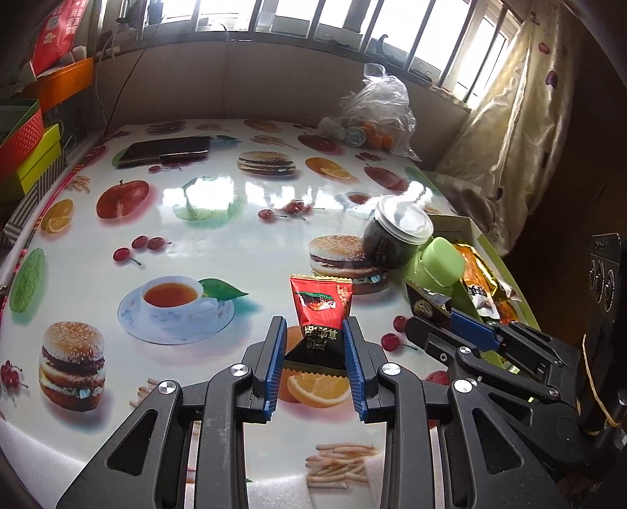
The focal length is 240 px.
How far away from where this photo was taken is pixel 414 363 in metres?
0.202

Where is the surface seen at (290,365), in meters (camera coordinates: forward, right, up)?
(0.108, -0.010, -0.049)

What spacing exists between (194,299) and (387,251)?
202mm

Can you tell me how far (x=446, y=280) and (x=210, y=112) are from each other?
0.586 meters

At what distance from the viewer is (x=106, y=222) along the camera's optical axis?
21.0 cm

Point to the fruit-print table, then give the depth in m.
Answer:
(219, 219), 0.256 m

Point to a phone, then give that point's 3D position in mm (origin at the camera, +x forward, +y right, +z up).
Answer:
[164,151], at (311, -241, 184)

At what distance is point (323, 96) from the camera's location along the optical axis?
0.498 m

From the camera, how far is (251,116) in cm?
49.0

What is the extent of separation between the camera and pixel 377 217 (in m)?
0.244

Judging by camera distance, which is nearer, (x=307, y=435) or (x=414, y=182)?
(x=307, y=435)

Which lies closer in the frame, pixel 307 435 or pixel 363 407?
pixel 363 407

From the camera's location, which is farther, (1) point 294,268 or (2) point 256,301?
(1) point 294,268

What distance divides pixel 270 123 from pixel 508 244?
0.768m

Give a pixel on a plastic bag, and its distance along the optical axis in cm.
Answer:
(376,118), 43.9 cm

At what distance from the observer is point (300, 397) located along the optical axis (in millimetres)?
164

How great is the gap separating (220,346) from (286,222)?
161mm

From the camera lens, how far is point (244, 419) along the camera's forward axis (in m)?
0.063

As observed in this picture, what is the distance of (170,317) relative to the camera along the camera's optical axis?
0.175 metres

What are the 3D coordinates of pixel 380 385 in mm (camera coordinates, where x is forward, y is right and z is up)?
(72, 23, -42)
